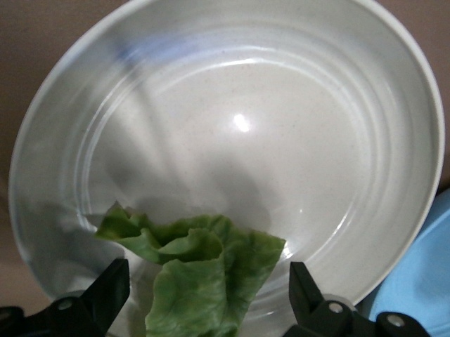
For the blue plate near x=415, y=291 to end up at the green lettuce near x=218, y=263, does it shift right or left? left
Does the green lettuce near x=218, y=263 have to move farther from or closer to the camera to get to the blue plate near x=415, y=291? farther
